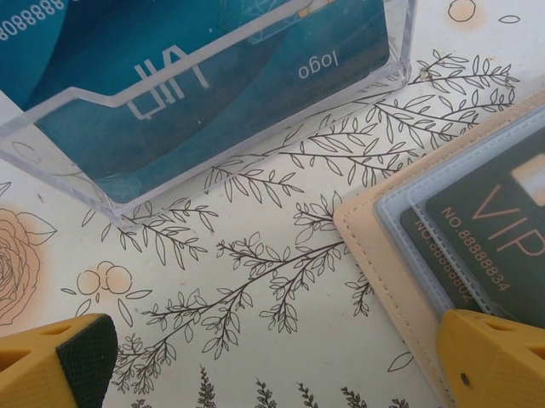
**Along the direction of approach, how far does the dark VIP card near <502, 224> lie ahead of the tips? I need it in centimeters.**
0.8 cm

**The flat tan bifold card holder near <379, 256>: lateral and vertical shift needed to align the TCP?
(A) 3.1 cm left; 1.4 cm up
(B) 3.1 cm right; 1.4 cm up**
(B) 3.1 cm right; 1.4 cm up

**You're trying to reach the dark VIP card near <502, 224>. Move left or right?
(A) left
(B) right**
(B) right

**how far do I still have to push forward to be even with the flat tan bifold card holder near <379, 256>
I need it in centimeters.**
1.6 cm

**how much up/down does the arm need to go, in the gripper frame, to face the dark VIP card near <502, 224> straight on
(A) 2.9 cm up
(B) 2.9 cm down**
(A) 2.9 cm up

